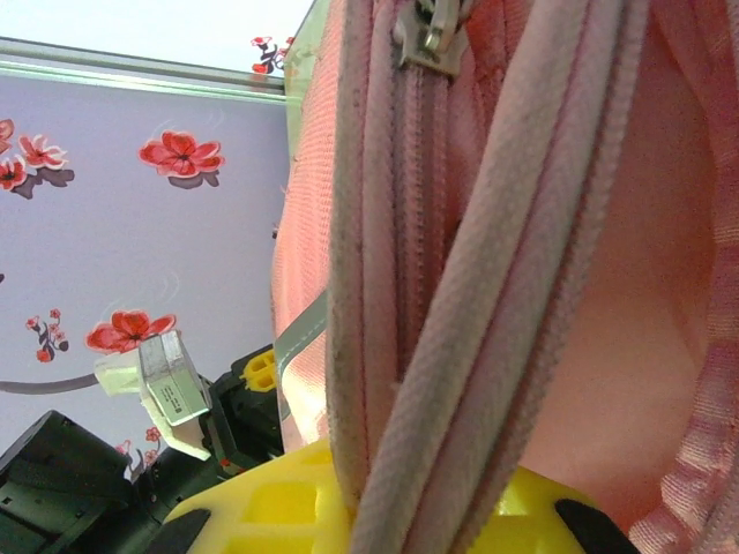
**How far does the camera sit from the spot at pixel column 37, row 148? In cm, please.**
60

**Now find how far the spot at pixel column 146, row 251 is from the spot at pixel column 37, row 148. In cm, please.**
19

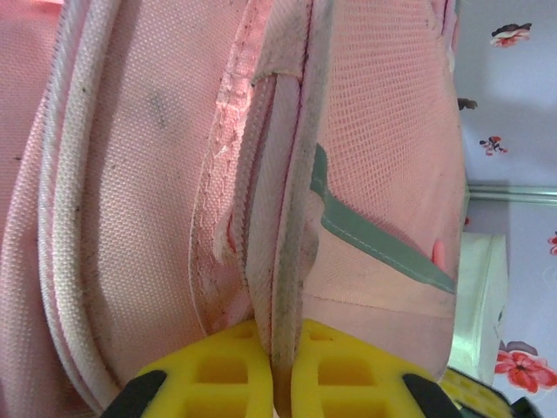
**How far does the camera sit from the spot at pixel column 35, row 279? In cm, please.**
7

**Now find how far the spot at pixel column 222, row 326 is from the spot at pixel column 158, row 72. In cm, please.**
6

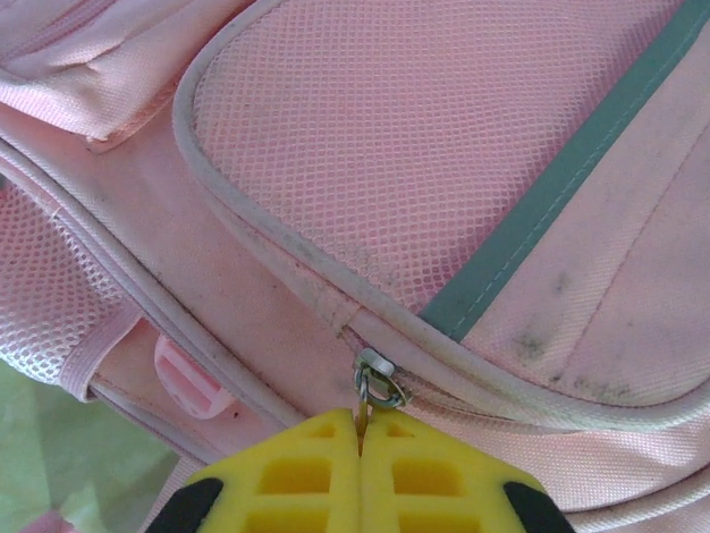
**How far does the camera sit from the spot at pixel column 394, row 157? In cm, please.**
11

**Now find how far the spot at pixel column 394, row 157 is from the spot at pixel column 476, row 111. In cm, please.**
3

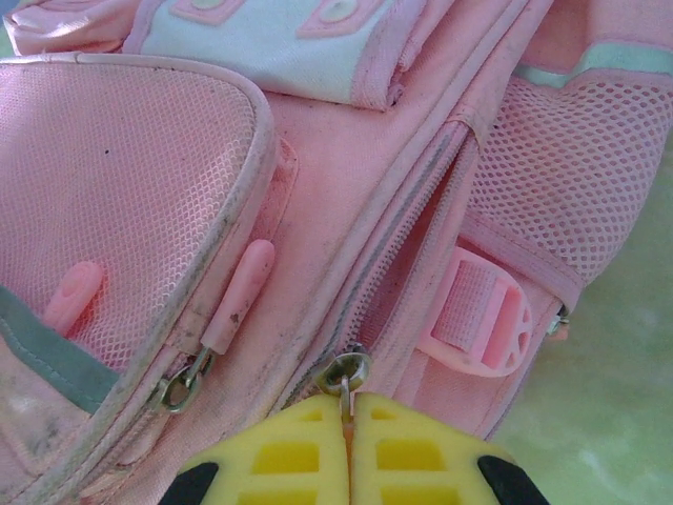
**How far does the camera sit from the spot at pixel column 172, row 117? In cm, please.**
12

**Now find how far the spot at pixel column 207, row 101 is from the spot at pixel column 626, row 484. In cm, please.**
20

